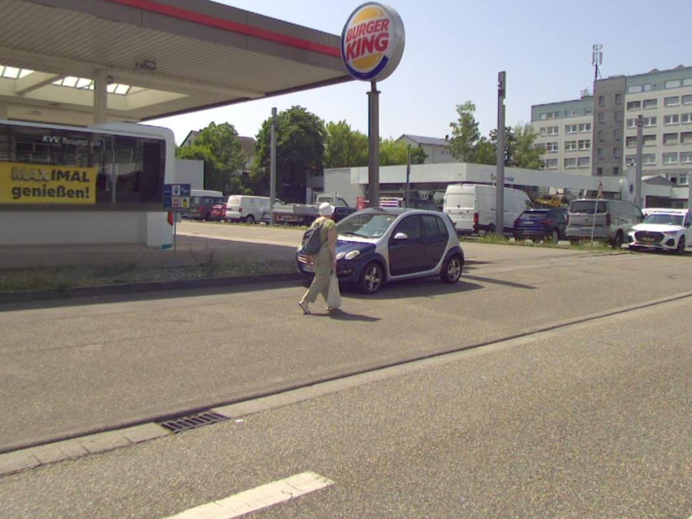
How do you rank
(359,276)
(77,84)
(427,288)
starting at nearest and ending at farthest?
1. (359,276)
2. (427,288)
3. (77,84)

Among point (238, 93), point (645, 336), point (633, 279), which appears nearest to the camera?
point (645, 336)

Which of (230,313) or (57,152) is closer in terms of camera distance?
(230,313)

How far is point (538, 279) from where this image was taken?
1396 cm

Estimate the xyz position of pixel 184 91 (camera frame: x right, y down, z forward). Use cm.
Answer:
(-545, -547, 2052)

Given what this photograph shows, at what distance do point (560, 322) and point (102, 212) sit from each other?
29.8ft

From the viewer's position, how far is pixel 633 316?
10.2m

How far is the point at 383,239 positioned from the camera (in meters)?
11.4

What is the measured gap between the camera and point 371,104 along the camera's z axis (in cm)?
1537

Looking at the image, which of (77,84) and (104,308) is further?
(77,84)

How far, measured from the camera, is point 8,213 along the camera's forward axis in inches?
455

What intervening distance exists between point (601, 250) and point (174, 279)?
59.5 feet

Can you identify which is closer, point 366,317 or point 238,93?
point 366,317

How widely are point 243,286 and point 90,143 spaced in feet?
15.0

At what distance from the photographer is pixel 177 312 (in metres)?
8.73

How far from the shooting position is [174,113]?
24966 mm

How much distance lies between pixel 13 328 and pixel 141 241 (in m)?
6.42

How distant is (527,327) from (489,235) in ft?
63.1

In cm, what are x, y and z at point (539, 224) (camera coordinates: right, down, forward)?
(833, -149, 2763)

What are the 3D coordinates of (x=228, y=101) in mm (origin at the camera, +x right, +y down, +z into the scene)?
(-4255, -5514, 22212)

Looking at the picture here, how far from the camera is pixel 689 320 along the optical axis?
32.3 feet

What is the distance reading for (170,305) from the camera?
29.9ft

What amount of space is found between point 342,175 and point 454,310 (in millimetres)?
41172
